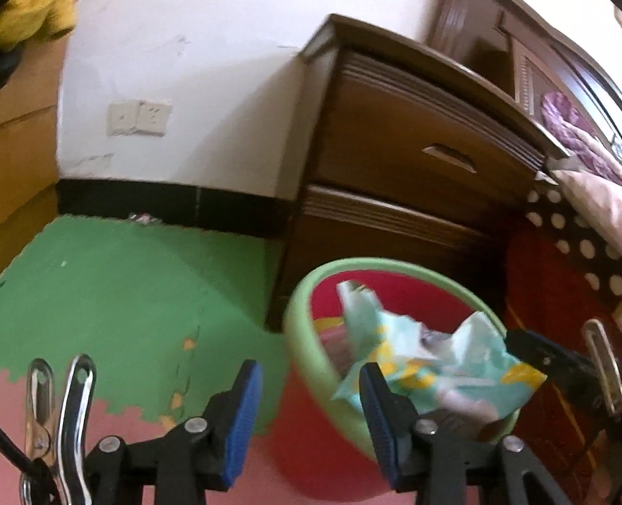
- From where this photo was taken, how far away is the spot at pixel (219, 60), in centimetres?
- Looks like 58.0cm.
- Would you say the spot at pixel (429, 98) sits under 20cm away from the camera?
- No
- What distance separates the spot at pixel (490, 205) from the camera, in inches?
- Around 17.4in.
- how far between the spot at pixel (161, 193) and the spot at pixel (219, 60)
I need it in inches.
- That's roughly 15.1in.
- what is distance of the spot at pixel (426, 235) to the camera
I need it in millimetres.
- I'd estimate 459mm.
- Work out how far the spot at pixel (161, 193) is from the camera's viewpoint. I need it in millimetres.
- The camera is 728mm from the spot at pixel (161, 193).
